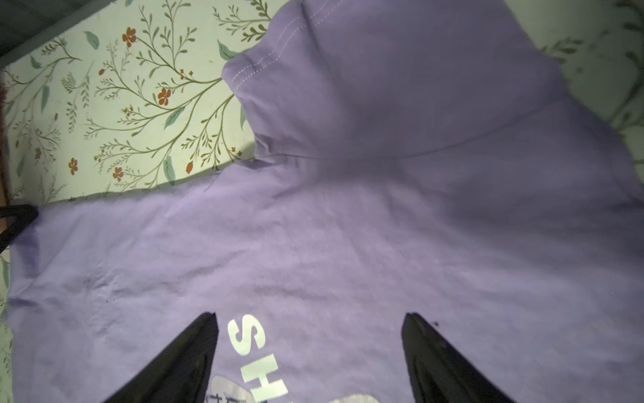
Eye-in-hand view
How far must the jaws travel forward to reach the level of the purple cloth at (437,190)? Approximately 6.0 centimeters.
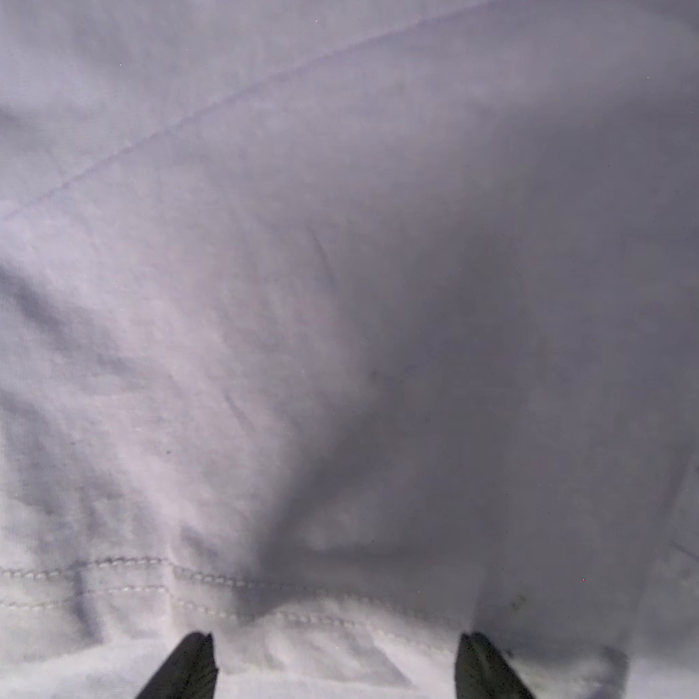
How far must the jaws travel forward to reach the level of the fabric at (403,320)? Approximately 3.1 centimeters.
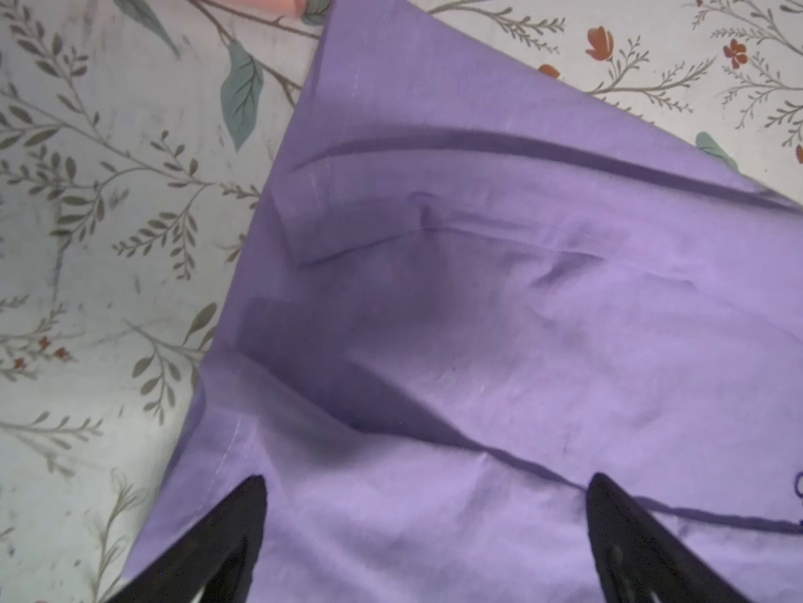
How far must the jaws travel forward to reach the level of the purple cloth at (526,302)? Approximately 7.7 centimeters.
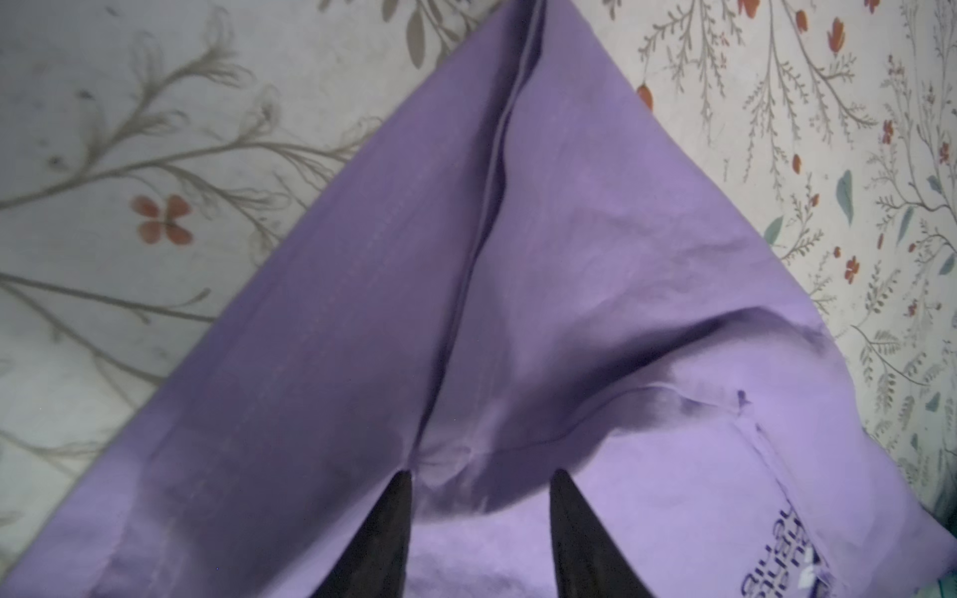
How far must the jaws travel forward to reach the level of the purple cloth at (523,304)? Approximately 4.0 centimeters.
